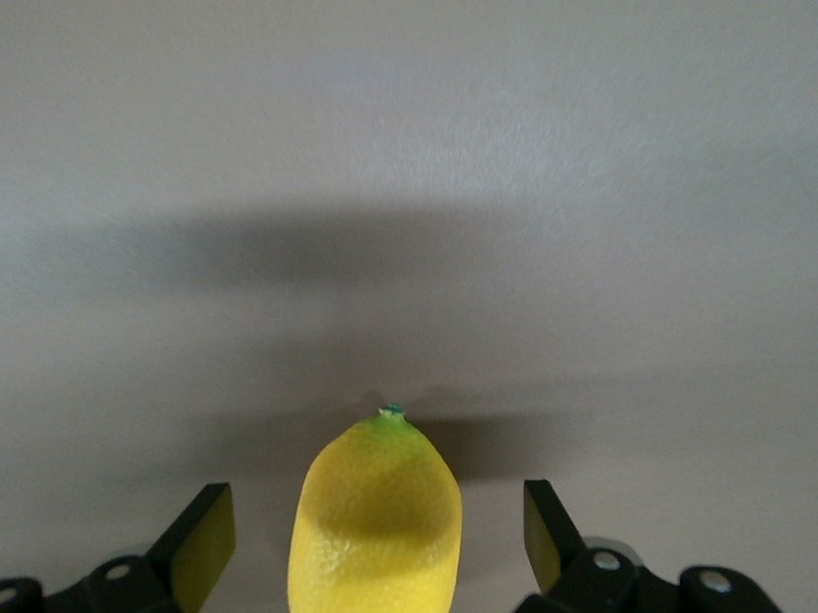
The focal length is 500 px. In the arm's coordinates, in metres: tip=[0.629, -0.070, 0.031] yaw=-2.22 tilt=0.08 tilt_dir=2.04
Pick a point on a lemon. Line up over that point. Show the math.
Lemon: pixel (380, 522)
Spot straight below the gripper: (379, 488)
Gap right in the picture ≈ 0.002 m
Gap up in the picture ≈ 0.003 m
Picture right, in the arm's axes = (cos(yaw), sin(yaw)) = (cos(-2.22), sin(-2.22)) = (-0.605, -0.797)
Picture up, in the arm's axes = (-sin(yaw), cos(yaw)) = (0.797, -0.605)
Move = gap right × picture right + gap up × picture up = 0.002 × (-0.605, -0.797) + 0.003 × (0.797, -0.605) = (0.001, -0.003) m
Target = tip + move = (0.629, -0.070) + (0.001, -0.003) = (0.630, -0.073) m
Distance to move = √(0.001² + (-0.003)²) = 0.003 m
Lined up already (within 0.02 m)? 0.003 < 0.02, so yes
